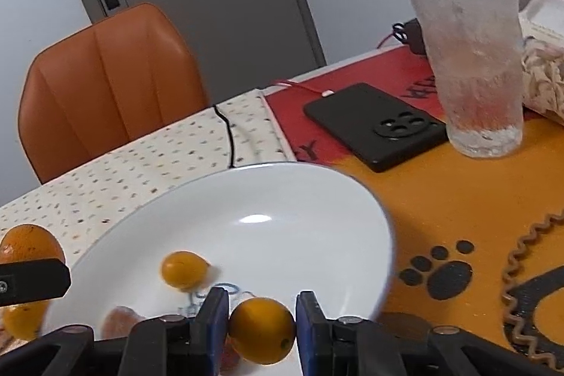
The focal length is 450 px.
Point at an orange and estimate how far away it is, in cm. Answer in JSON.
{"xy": [260, 323], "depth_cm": 12.1}
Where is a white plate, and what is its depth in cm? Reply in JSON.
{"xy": [277, 231], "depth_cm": 28.3}
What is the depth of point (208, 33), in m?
1.83
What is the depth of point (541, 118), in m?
0.31
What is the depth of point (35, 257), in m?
0.19
